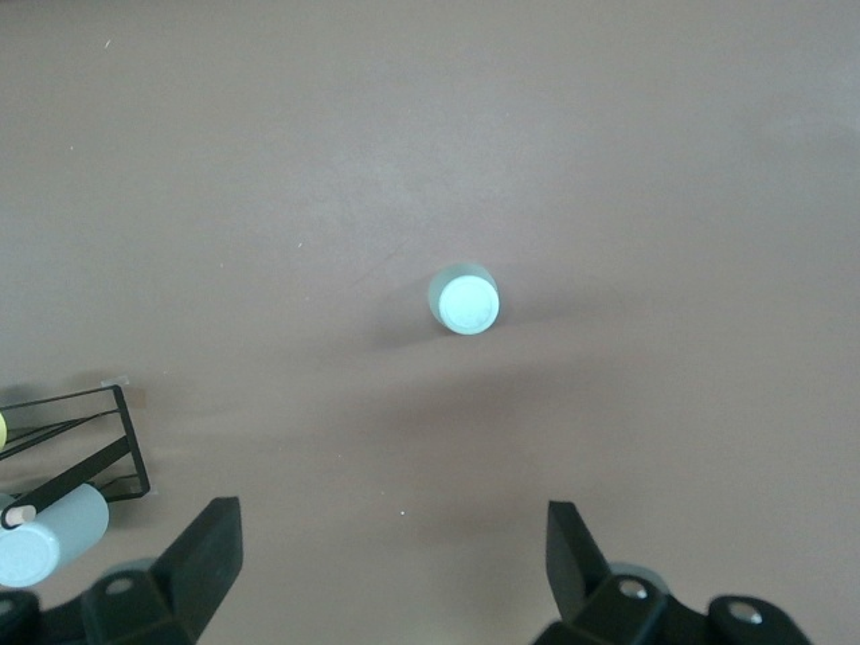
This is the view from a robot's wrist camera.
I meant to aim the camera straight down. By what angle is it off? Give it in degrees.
8 deg
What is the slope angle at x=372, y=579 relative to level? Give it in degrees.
0 deg
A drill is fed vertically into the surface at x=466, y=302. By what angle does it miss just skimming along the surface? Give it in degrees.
79 deg
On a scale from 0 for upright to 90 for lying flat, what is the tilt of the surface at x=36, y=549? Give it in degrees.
73 deg
